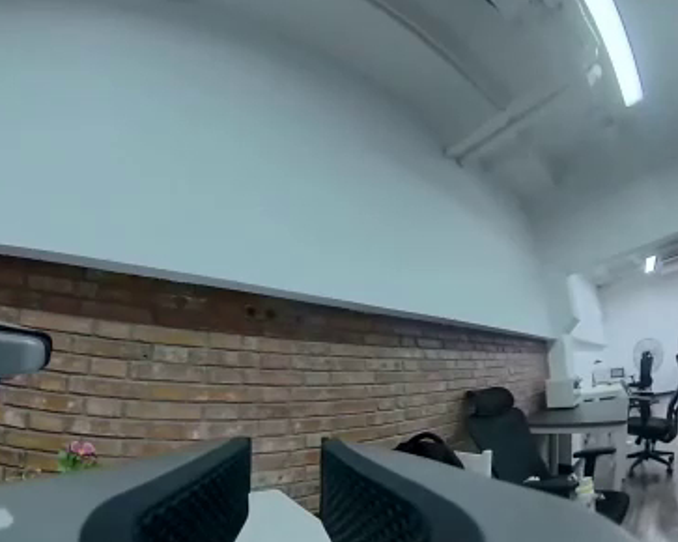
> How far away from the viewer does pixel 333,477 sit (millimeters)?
89 mm
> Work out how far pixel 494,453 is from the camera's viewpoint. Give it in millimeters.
1208 mm
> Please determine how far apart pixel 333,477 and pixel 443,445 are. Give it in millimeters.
985 mm
